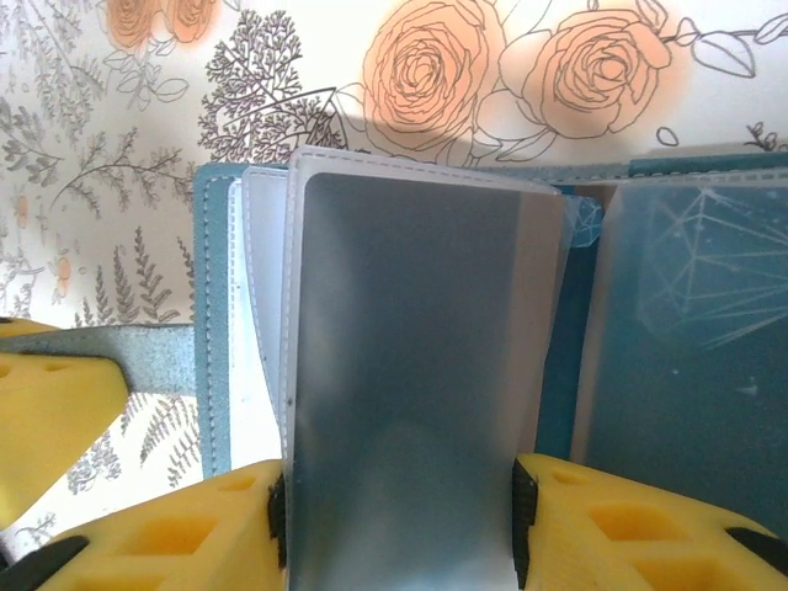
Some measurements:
- what's the in-plane offset to the grey-white credit card @ <408, 371> from the tool tip's line
No need to be exact.
- Needs 0 cm right and 3 cm up to point at the grey-white credit card @ <408, 371>.
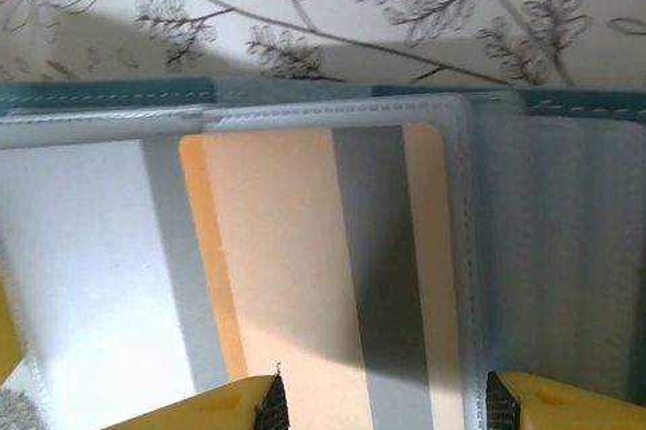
- what's the in-plane offset to the white card @ <69, 265> from the tool tip's line
No need to be exact.
- Needs 7 cm left and 1 cm up to point at the white card @ <69, 265>.
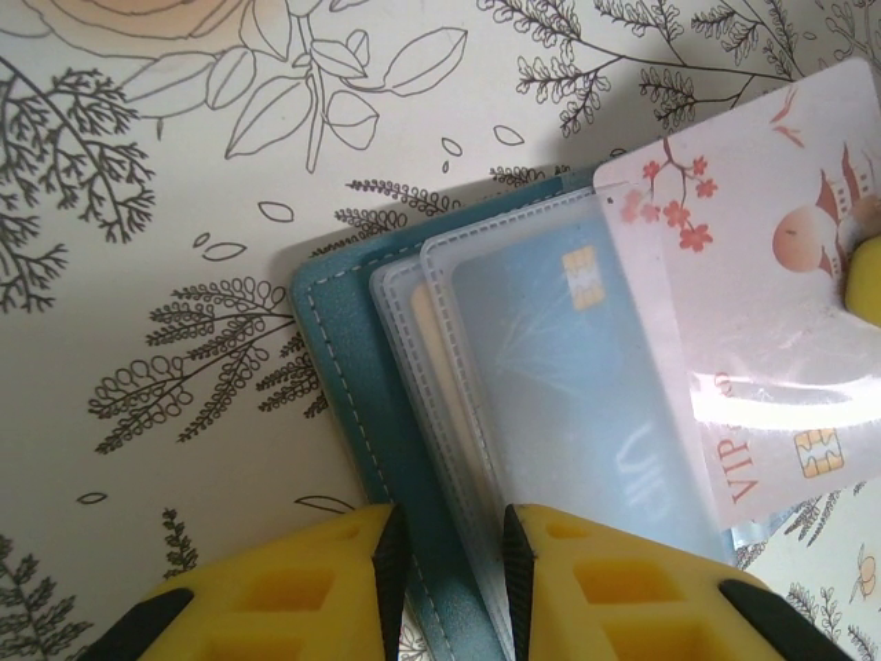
- what's the in-plane offset to the blue card @ <565, 387> from the tool tip's line
No need to be exact.
- Needs 2 cm right and 2 cm up to point at the blue card @ <565, 387>.
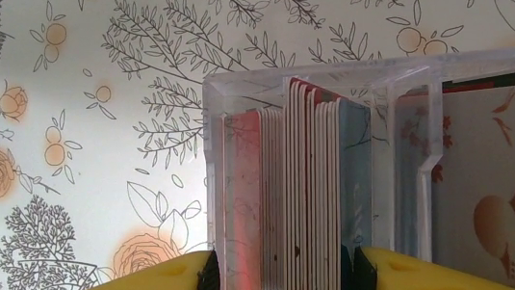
- what's the in-plane offset to the credit cards @ <303, 210> from the tool tip's line
No need to be exact.
- Needs 0 cm right and 2 cm up to point at the credit cards @ <303, 210>.
